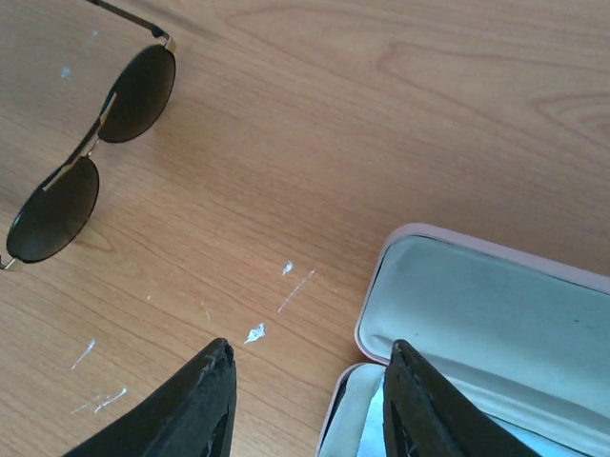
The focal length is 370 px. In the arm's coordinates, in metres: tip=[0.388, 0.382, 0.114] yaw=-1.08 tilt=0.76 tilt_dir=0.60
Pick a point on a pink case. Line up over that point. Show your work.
Pink case: at (583, 278)
Going straight down, the gripper lands at: (332, 341)
Gap right in the picture ≈ 0.101 m
Gap up in the picture ≈ 0.024 m
Picture right, in the arm's axes = (cos(yaw), sin(yaw)) = (cos(-1.08), sin(-1.08)) = (0.471, -0.882)
Picture up, in the arm's axes = (-sin(yaw), cos(yaw)) = (0.882, 0.471)
Move = gap right * picture right + gap up * picture up = 0.101 * (0.471, -0.882) + 0.024 * (0.882, 0.471) = (0.069, -0.078) m
Target = tip + move = (0.388, 0.382) + (0.069, -0.078) = (0.457, 0.304) m
Distance to move = sqrt(0.069^2 + (-0.078)^2) = 0.104 m
Lined up to begin with (within 0.02 m)? 0.104 >= 0.02, so no
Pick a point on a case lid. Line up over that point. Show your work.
Case lid: at (511, 323)
Going straight down, the gripper lands at: (332, 341)
Gap right in the picture ≈ 0.080 m
Gap up in the picture ≈ 0.007 m
Picture right, in the arm's axes = (cos(yaw), sin(yaw)) = (cos(-1.08), sin(-1.08)) = (0.471, -0.882)
Picture up, in the arm's axes = (-sin(yaw), cos(yaw)) = (0.882, 0.471)
Move = gap right * picture right + gap up * picture up = 0.080 * (0.471, -0.882) + 0.007 * (0.882, 0.471) = (0.044, -0.067) m
Target = tip + move = (0.388, 0.382) + (0.044, -0.067) = (0.432, 0.315) m
Distance to move = sqrt(0.044^2 + (-0.067)^2) = 0.080 m
Lined up to begin with (within 0.02 m)? 0.080 >= 0.02, so no
